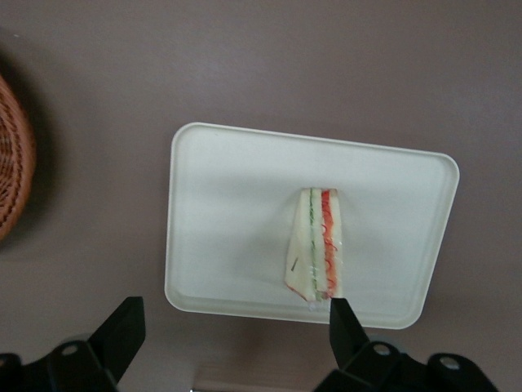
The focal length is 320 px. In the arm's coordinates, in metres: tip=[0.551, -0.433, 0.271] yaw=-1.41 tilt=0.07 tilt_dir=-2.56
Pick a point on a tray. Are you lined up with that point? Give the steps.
Tray: pixel (236, 204)
Going straight down, the gripper lands at: (247, 194)
Gap right in the picture ~ -0.014 m
Gap up in the picture ~ -0.013 m
Picture right, in the arm's axes = (cos(yaw), sin(yaw)) = (cos(-1.41), sin(-1.41)) = (0.160, -0.987)
Picture up, in the arm's axes = (-sin(yaw), cos(yaw)) = (0.987, 0.160)
Move = gap right * picture right + gap up * picture up = -0.014 * (0.160, -0.987) + (-0.013) * (0.987, 0.160) = (-0.015, 0.012) m
Target = tip + move = (0.551, -0.433) + (-0.015, 0.012) = (0.536, -0.421) m
Length of the move = sqrt((-0.015)**2 + 0.012**2) = 0.019 m
Lined up (within 0.02 m)? 0.019 < 0.02, so yes
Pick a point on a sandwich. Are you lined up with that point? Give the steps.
Sandwich: pixel (316, 245)
Going straight down, the gripper lands at: (247, 194)
Gap right in the picture ~ 0.082 m
Gap up in the picture ~ -0.050 m
Picture right, in the arm's axes = (cos(yaw), sin(yaw)) = (cos(-1.41), sin(-1.41)) = (0.160, -0.987)
Picture up, in the arm's axes = (-sin(yaw), cos(yaw)) = (0.987, 0.160)
Move = gap right * picture right + gap up * picture up = 0.082 * (0.160, -0.987) + (-0.050) * (0.987, 0.160) = (-0.036, -0.089) m
Target = tip + move = (0.551, -0.433) + (-0.036, -0.089) = (0.515, -0.522) m
Length of the move = sqrt((-0.036)**2 + (-0.089)**2) = 0.096 m
Lined up (within 0.02 m)? 0.096 >= 0.02, so no
